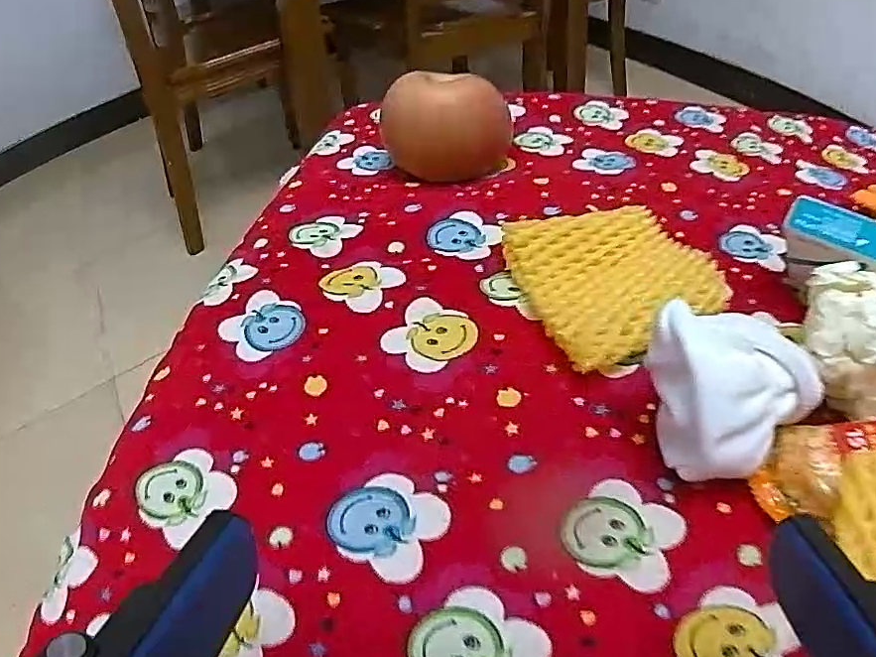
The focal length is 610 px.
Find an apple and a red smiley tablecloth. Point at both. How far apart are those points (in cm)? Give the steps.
Apple: at (446, 127), depth ≈ 31.8 cm
Red smiley tablecloth: at (427, 459), depth ≈ 20.3 cm
Offset across the image ≈ 15.7 cm
Depth offset = 31.8 − 20.3 = 11.5 cm
Distance = √(offset across the image² + depth offset²) = √(15.7² + 11.5²) = 19.5 cm
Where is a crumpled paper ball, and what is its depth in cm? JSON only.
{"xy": [873, 330], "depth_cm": 18.1}
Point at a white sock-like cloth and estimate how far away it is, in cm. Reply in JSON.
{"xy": [724, 390], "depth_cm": 16.6}
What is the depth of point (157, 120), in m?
1.04
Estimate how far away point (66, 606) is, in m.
0.14
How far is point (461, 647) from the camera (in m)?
0.15
